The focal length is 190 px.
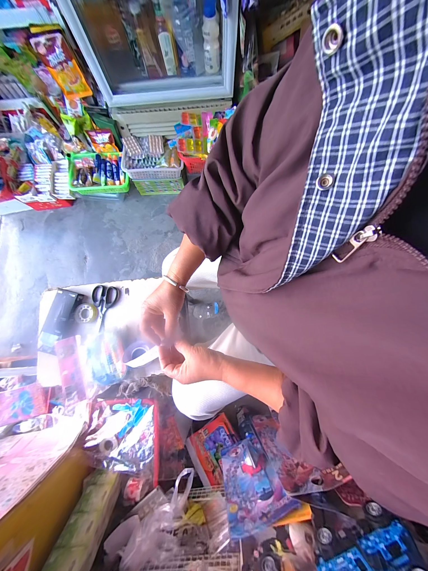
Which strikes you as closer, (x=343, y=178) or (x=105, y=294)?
(x=343, y=178)

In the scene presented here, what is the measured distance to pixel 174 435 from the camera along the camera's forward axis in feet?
1.932

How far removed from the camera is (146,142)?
0.886 m

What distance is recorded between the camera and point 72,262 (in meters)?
0.934

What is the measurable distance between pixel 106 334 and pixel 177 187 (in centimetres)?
80.4

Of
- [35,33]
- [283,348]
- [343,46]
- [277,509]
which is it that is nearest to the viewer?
[343,46]

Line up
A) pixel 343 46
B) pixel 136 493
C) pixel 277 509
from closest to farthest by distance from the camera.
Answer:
1. pixel 343 46
2. pixel 277 509
3. pixel 136 493

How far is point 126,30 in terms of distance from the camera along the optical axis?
0.698 meters

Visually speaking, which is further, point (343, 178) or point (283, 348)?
point (283, 348)

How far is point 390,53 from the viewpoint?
9.1 cm

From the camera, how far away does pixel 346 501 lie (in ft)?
1.152

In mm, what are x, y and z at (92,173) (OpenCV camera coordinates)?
(-557, -516, 882)

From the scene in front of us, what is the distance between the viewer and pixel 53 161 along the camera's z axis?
0.889 meters

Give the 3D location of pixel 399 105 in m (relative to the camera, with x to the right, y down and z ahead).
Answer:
(0.093, -0.090, 0.096)

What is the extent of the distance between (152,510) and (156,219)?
3.419 ft

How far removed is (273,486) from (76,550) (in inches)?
16.10

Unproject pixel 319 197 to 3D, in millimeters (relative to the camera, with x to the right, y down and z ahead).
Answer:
(76, -63, 138)

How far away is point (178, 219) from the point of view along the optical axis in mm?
313

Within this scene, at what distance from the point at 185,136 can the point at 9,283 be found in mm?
1067

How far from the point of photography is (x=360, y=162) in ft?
0.382

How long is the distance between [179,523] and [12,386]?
586 millimetres

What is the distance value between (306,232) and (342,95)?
0.265 feet
